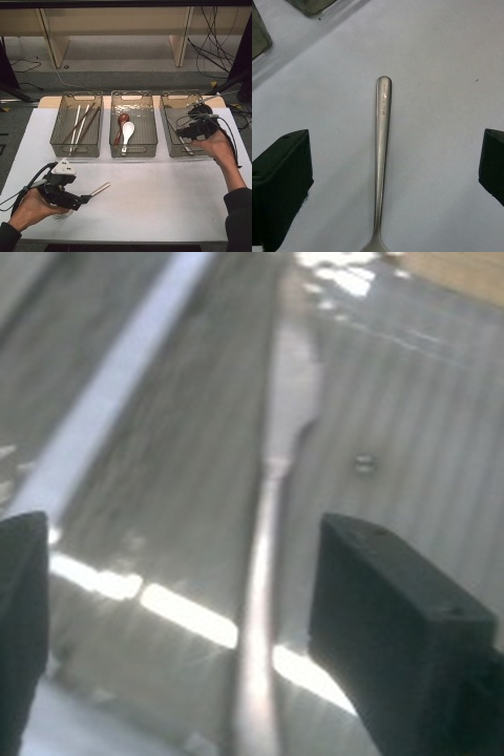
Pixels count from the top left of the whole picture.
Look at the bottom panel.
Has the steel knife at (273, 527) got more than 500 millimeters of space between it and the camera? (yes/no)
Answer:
no
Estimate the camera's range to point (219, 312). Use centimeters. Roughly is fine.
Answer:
27 centimeters
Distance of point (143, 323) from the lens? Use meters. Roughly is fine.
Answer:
0.26 meters
